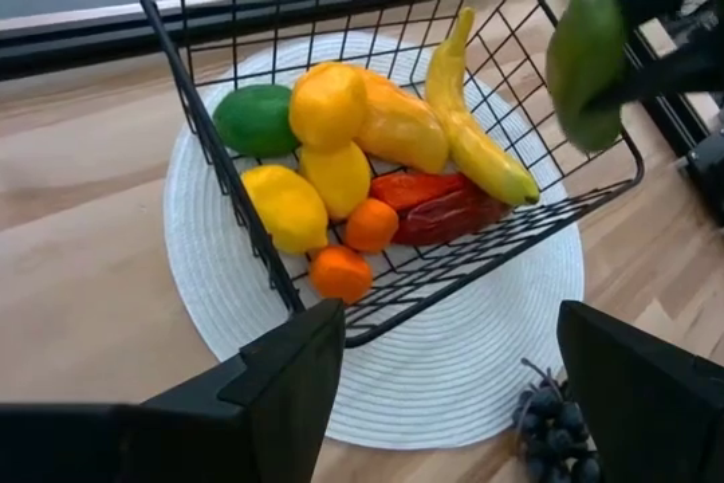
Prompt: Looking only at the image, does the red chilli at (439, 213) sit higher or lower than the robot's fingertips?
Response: higher

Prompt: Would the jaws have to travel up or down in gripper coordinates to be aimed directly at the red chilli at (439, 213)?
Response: down

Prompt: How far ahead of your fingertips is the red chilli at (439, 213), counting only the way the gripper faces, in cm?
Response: 24.0

